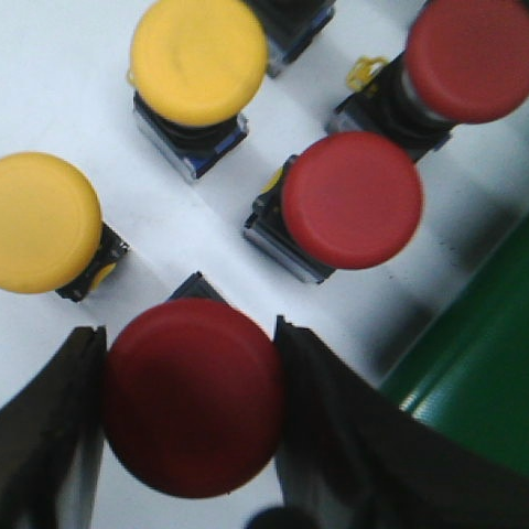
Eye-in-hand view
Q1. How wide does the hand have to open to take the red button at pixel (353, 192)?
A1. Around 3.7 centimeters

